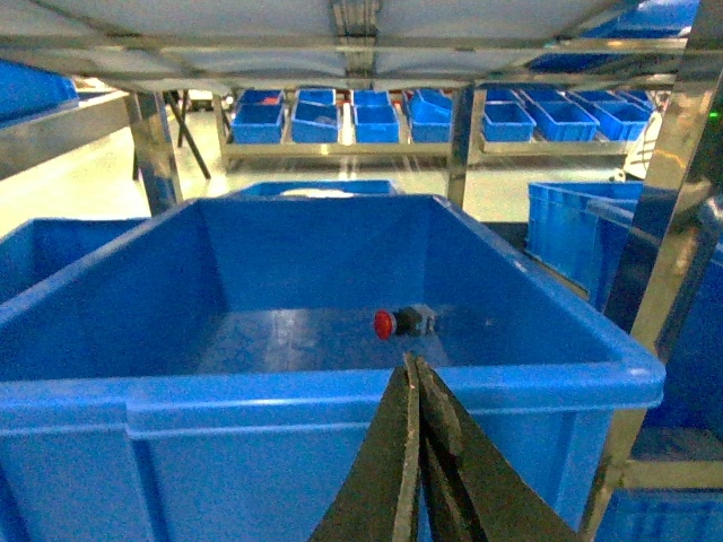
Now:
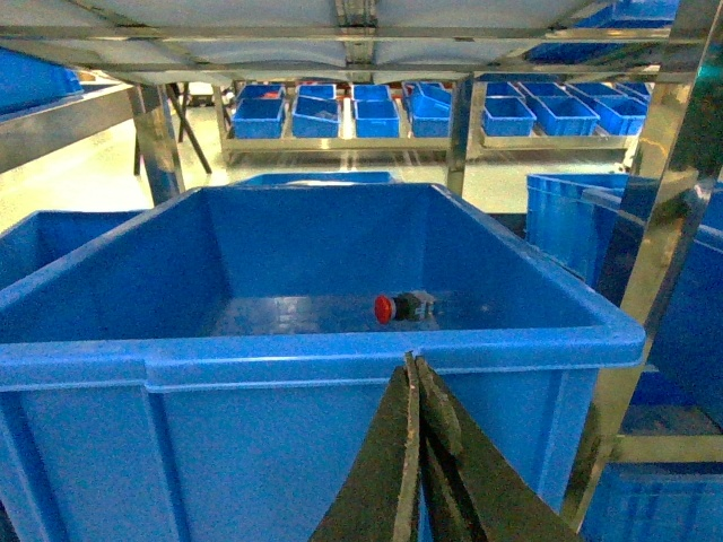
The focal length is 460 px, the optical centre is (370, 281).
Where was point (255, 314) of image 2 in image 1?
[252, 328]
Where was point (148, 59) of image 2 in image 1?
[145, 67]
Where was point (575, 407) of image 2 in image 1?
[589, 447]
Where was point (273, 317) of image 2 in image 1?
[271, 332]
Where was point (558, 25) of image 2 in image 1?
[562, 35]
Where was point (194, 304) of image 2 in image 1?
[189, 319]
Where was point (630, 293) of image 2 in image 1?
[643, 316]
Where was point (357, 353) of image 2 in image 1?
[356, 397]
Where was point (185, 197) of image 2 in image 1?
[181, 209]
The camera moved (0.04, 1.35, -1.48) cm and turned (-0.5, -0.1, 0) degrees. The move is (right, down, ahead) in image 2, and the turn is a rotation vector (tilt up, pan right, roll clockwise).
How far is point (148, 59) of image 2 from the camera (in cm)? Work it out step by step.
Match in image 1: (145, 67)
Lens distortion: small
With the camera's turn undone = (145, 67) rotated by (0.5, 0.1, 0) degrees = (145, 62)
Shift in x = 145 − 148 = -3 px, too small to triangulate
Estimated depth ≈ 64.9 cm
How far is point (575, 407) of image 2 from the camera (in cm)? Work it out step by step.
Match in image 1: (589, 447)
Lens distortion: small
With the camera's turn undone = (589, 447) rotated by (0.5, 0.1, 0) degrees = (589, 443)
Shift in y = 443 − 407 = 36 px
Pixels from centre = 443 − 281 = 162 px
Depth = (focal length × move down − pixels from centre × move ahead) ÷ shift = (460 × 1.35 − 162 × (-1.48)) ÷ 36 = (621 − (-239.76)) ÷ 36 = 860.76 ÷ 36 = 23.9 cm
